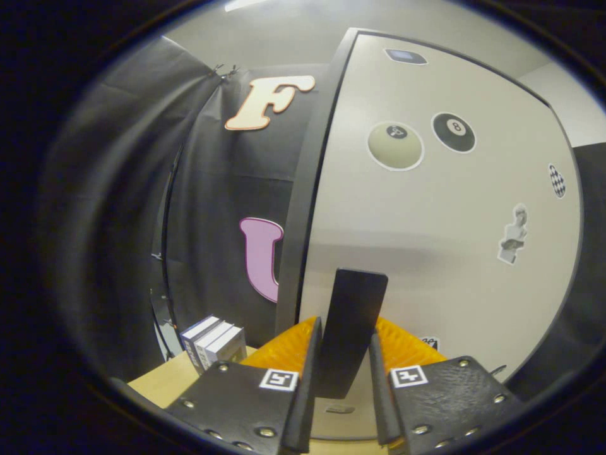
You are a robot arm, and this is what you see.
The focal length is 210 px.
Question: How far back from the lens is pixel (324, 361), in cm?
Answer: 10.7 centimeters.

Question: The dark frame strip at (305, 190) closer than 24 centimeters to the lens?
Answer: Yes.

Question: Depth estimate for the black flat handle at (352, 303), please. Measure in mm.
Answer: 106 millimeters.

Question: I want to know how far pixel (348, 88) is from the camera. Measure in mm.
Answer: 149 millimeters.

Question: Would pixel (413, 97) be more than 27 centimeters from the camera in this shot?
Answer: No.

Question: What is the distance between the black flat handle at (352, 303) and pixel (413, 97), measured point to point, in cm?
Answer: 20.3 centimeters.

